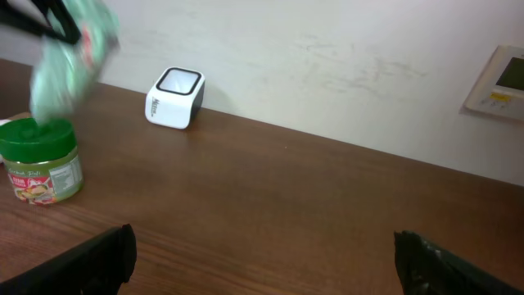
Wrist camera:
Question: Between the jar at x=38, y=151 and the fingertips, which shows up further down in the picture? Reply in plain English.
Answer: In the picture, the fingertips appear further down.

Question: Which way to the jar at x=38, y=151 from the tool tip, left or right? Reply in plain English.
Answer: In this image, the jar at x=38, y=151 sits on the gripper's left.

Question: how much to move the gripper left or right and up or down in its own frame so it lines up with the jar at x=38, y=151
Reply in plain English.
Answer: To center the jar at x=38, y=151 on the tool axis, the gripper moves 9.1 inches to the left and 1.8 inches down.

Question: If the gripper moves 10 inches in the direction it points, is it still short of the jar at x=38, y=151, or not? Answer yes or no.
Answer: no

